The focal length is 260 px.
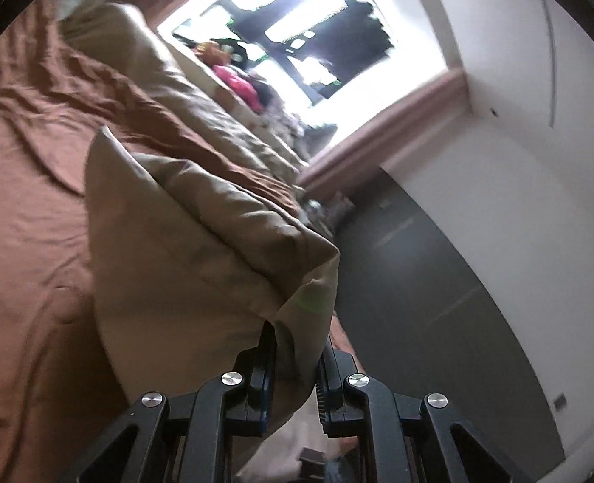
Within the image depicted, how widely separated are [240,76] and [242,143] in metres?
0.88

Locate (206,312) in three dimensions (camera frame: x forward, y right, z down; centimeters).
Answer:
(12.3, -4.6, 3.6)

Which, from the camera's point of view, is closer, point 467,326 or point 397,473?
point 397,473

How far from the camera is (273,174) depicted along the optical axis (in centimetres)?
123.1

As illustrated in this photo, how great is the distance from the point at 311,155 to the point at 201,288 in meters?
2.22

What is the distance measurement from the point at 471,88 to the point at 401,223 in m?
1.51

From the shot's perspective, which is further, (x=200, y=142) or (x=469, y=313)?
(x=469, y=313)

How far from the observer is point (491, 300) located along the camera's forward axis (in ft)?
4.16

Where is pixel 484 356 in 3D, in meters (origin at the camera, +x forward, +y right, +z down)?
(1.146, 1.128, 0.658)

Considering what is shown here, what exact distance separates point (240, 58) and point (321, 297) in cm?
225.5

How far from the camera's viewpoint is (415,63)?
6.146 ft

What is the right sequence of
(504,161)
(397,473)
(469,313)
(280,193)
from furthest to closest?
(504,161) > (469,313) > (280,193) > (397,473)

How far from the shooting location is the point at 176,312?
12.9cm

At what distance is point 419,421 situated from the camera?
0.183ft

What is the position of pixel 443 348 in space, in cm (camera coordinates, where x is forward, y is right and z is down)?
(132.5, 90.3, 63.6)

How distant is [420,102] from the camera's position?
5.622 ft

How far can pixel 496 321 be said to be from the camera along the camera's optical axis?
1.20 metres

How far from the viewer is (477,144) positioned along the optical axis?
5.826ft

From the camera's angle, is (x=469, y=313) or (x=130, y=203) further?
(x=469, y=313)

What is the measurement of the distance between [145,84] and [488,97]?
7.988 ft

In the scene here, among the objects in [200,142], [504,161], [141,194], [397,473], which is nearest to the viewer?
[397,473]

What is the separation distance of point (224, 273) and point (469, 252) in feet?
5.97

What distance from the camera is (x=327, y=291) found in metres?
0.11
